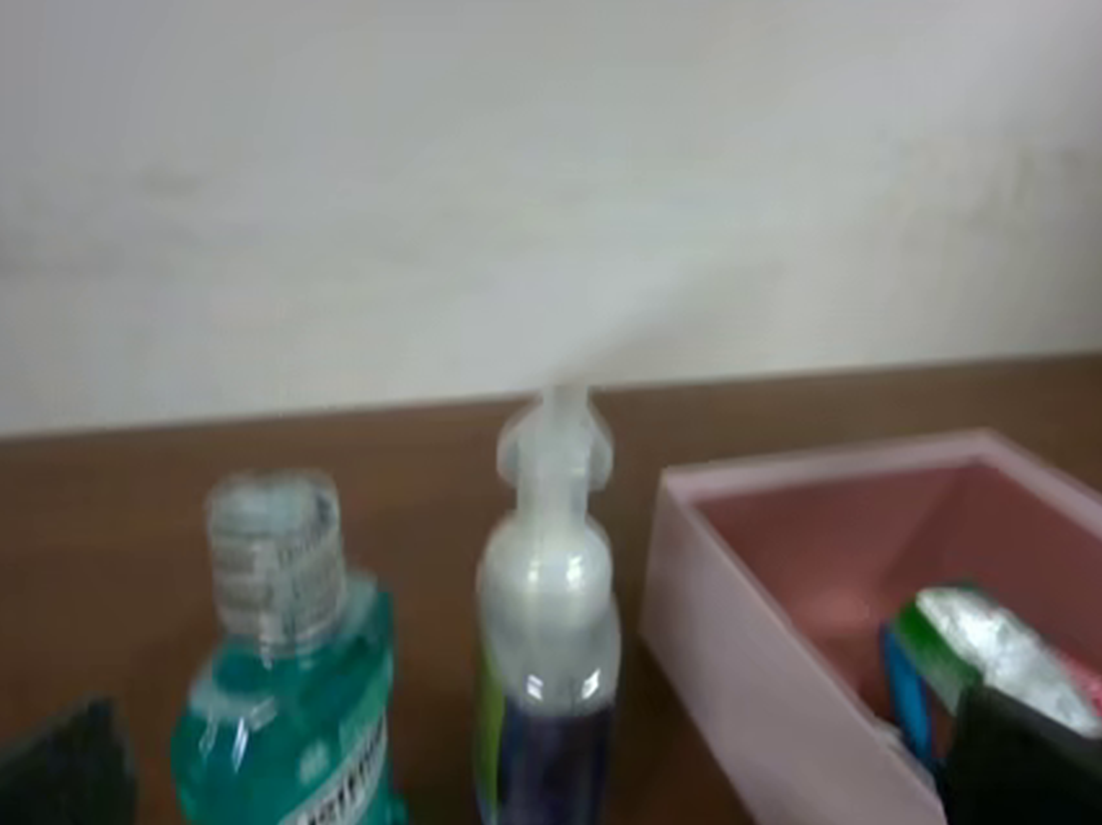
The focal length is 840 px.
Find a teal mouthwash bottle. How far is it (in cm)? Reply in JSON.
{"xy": [280, 764], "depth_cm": 20.1}
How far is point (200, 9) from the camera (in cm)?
50.7
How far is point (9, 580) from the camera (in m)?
0.444
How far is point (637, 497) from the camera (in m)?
0.549
